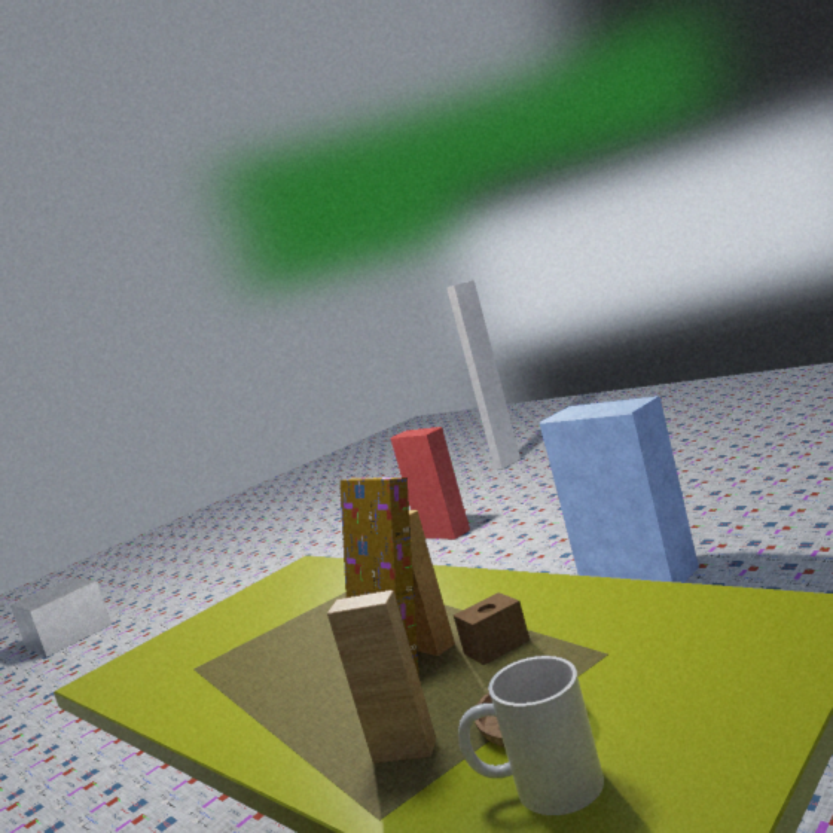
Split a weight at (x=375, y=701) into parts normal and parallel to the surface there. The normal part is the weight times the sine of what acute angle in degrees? about 0°
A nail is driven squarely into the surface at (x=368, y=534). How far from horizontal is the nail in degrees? about 16°
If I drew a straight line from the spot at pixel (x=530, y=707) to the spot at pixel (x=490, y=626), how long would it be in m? about 0.28 meters
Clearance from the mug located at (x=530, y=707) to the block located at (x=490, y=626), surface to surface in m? about 0.20 meters
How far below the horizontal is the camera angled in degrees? about 8°
